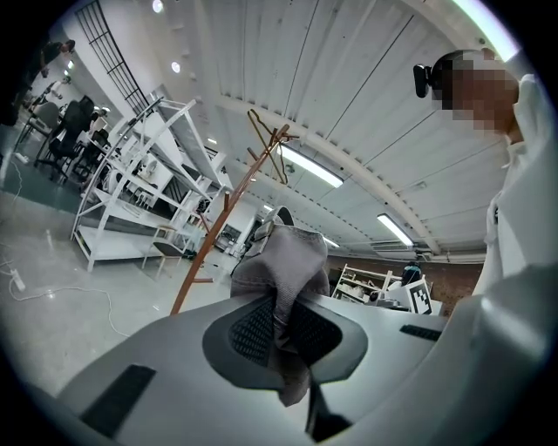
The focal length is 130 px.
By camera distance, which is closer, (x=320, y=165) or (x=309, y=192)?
(x=320, y=165)

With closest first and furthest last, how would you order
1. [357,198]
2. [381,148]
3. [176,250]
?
[381,148] → [176,250] → [357,198]

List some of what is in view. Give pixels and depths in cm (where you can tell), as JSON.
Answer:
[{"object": "cap", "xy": [283, 266]}, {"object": "coat rack", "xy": [215, 230], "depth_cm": 49.7}, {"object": "wire hanger", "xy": [267, 144]}]

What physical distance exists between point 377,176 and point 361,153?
0.517 m

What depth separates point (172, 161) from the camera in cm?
123.0

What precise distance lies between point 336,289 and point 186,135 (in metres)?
5.985

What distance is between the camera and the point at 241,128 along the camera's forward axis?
7.502ft

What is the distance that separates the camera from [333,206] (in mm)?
3363

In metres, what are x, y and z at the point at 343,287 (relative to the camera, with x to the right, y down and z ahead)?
(2.322, 2.321, 4.220)

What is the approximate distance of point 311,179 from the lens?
282.0cm

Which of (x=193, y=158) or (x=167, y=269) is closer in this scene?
(x=167, y=269)

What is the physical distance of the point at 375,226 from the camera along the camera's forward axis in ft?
10.227

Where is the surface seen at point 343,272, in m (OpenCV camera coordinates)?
(2.526, 1.914, 4.640)

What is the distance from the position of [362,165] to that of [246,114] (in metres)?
2.020

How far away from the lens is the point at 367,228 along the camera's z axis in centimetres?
344.2

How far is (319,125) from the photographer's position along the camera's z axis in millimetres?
1591

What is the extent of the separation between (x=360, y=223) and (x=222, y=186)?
12.270ft

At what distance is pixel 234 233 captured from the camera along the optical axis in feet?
15.558
